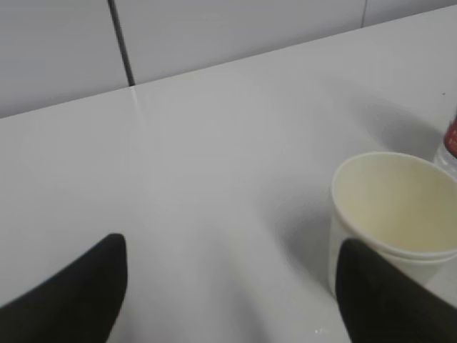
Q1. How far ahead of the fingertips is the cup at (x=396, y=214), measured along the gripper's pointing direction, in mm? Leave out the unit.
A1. 86

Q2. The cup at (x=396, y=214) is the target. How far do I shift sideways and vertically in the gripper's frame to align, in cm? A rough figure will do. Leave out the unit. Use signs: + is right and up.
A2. [+10, -3]

